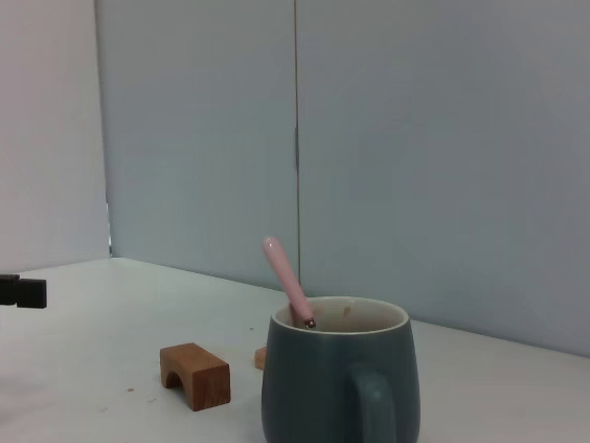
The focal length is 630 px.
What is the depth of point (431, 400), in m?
0.460
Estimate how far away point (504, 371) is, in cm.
51.4
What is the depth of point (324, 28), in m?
0.663
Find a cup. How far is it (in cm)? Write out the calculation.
Pixel: (337, 390)
Edge pixels: (263, 389), (418, 397)
Apparent size = sqrt((418 - 263)**2 + (397 - 389)**2) = 155 px
Real size ~ 8.8 cm
Distance from the camera = focal length * real size / apparent size = 630 * 8.8 / 155 = 35.8 cm
